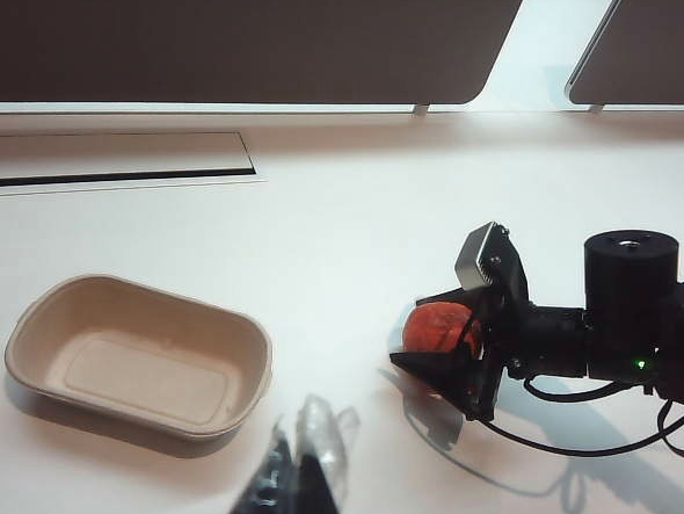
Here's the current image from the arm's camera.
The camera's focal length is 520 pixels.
depth at the surface at (101, 391)	42.7 centimeters
depth order the surface at (314, 15) vs the surface at (62, 355) - farther	the surface at (314, 15)
the surface at (589, 134) distance to camera	97.6 centimeters
the surface at (1, 475) range from camera	37.0 centimeters
distance from the surface at (610, 201) to the surface at (314, 15)	52.2 centimeters
the surface at (610, 201) camera range	81.5 centimeters
the surface at (579, 156) depth from viewpoint	90.0 centimeters
Distance (the surface at (101, 391), the surface at (589, 134))	91.6 centimeters
